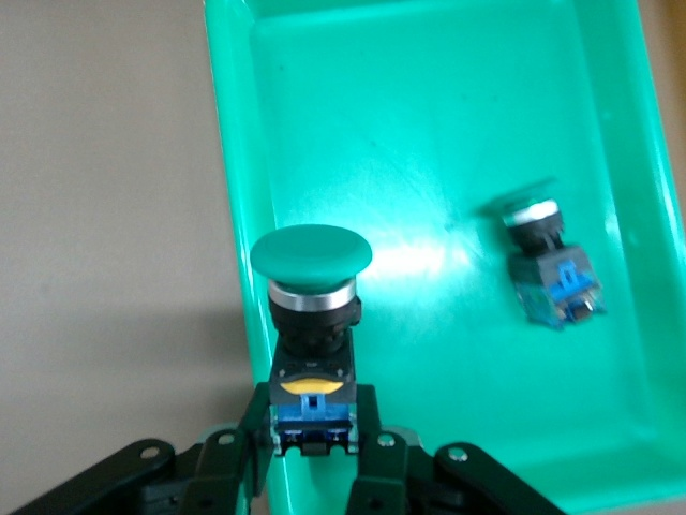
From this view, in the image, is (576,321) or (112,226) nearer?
(576,321)

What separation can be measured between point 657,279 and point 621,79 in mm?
122

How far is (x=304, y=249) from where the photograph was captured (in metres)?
0.123

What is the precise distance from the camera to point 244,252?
22.4cm

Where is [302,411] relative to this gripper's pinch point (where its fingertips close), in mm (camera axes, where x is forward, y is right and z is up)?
(-37, -2, 13)

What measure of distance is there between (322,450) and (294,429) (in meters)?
0.013

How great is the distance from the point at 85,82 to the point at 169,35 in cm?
5.9

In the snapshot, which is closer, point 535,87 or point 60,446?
point 60,446

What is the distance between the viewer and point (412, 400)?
0.806ft

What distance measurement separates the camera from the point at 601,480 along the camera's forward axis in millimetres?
232

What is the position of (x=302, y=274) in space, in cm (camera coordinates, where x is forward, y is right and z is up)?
(11.4, -1.2, -0.4)

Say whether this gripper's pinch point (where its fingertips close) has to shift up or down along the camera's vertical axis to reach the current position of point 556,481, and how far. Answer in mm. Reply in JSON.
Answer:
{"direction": "down", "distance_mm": 67}

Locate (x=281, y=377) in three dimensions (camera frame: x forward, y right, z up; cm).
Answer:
(12.5, -1.9, -3.6)

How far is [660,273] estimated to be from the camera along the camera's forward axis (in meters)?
0.242

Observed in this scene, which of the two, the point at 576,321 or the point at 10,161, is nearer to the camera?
the point at 576,321

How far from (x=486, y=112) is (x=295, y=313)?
0.205 meters

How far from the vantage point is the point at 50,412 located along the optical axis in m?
0.237

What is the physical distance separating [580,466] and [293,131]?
10.33 inches

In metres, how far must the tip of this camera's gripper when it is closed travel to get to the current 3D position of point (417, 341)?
0.101

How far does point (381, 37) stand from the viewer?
261 mm

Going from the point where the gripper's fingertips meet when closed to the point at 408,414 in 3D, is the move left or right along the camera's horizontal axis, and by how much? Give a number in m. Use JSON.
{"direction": "right", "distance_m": 0.048}

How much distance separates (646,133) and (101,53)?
331 mm

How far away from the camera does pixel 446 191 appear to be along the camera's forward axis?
25.6 cm

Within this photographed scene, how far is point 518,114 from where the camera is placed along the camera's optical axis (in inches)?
10.27

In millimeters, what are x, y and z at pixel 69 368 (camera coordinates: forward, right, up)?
(239, -161, -64)
